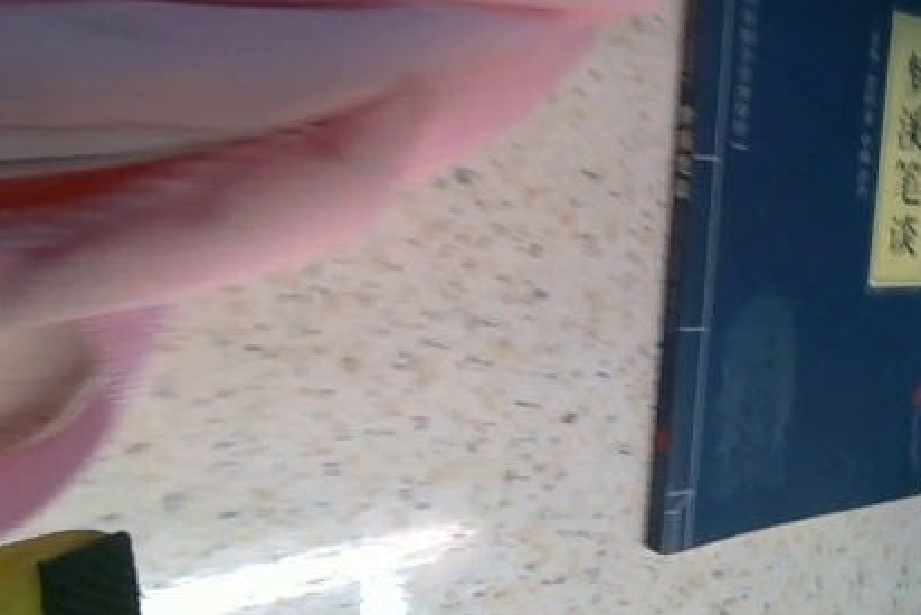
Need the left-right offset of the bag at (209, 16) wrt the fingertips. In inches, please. left by 1.6
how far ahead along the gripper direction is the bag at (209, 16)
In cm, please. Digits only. 3.8
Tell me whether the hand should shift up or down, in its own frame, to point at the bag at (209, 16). up
